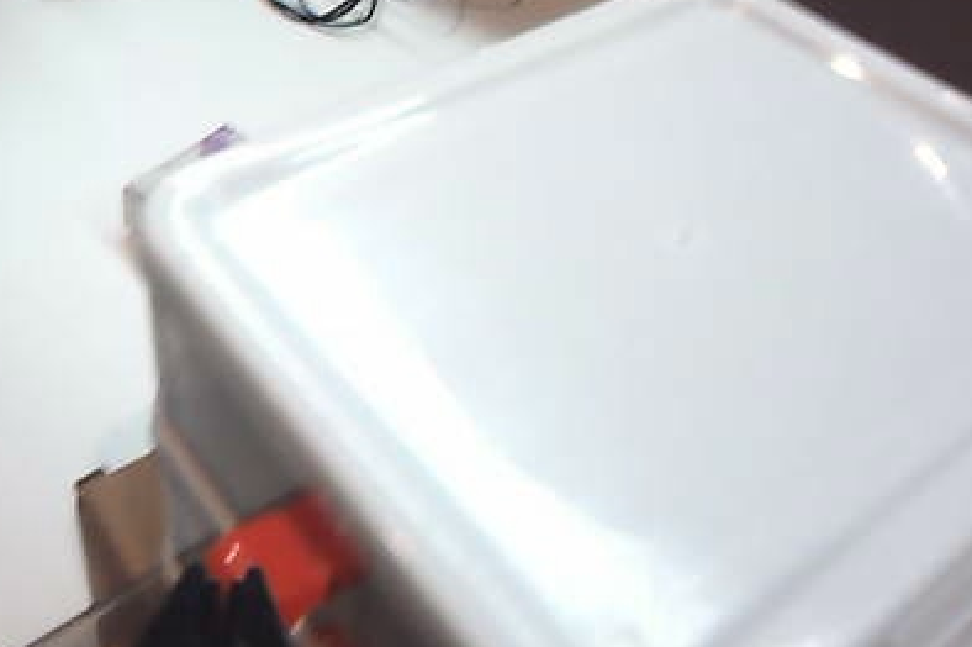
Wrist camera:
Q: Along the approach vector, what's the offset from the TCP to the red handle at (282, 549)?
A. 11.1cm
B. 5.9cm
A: B
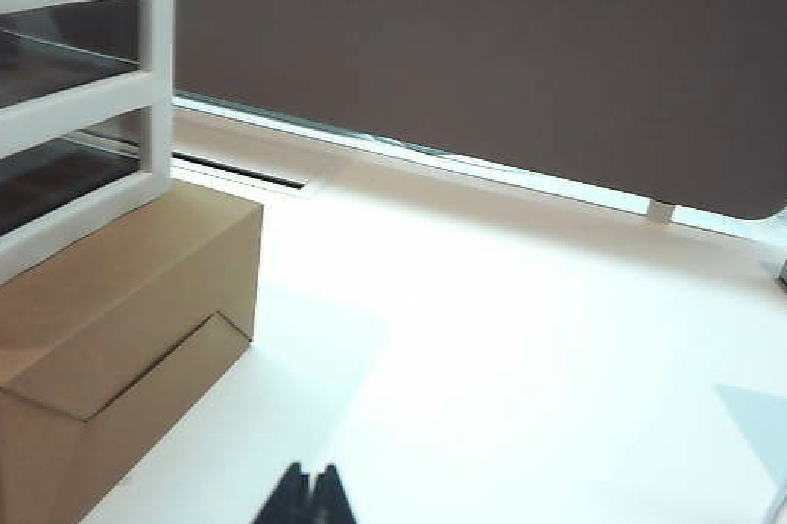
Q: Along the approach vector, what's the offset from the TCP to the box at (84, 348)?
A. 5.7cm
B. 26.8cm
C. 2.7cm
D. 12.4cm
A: D
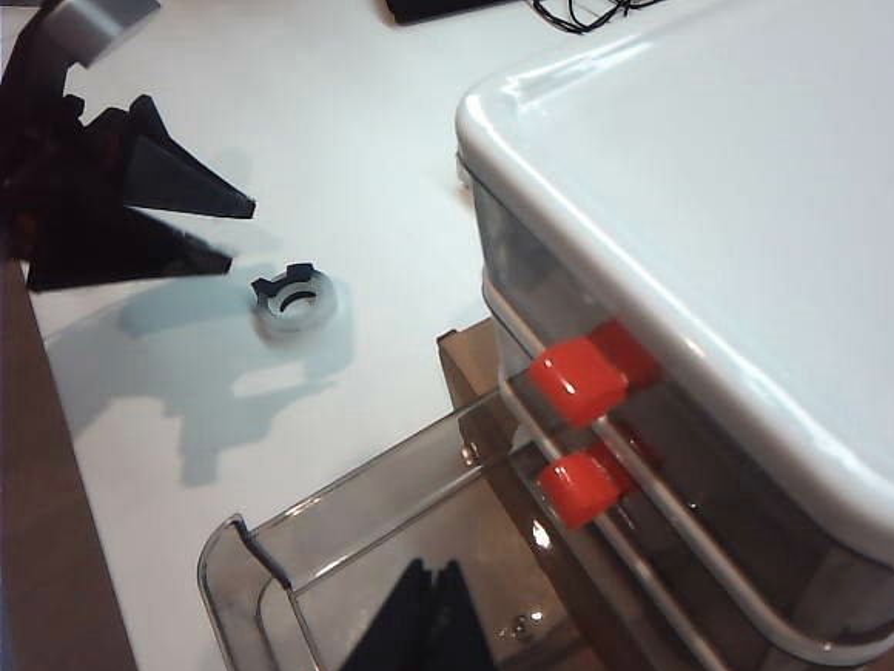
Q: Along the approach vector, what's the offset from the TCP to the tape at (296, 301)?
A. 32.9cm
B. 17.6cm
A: A
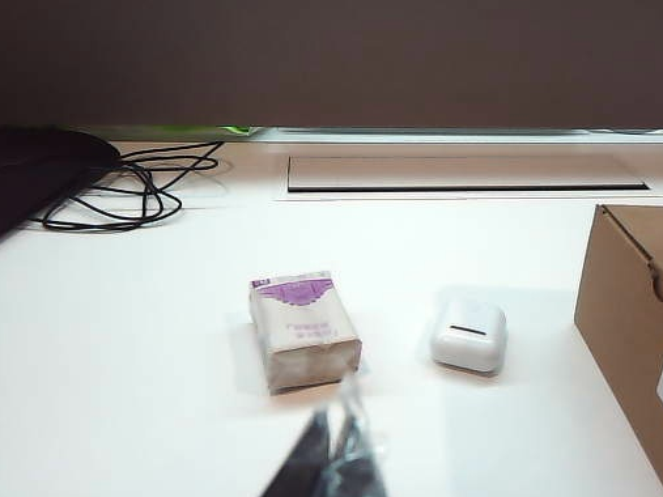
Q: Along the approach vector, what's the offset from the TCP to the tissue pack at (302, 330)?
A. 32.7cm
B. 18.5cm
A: B
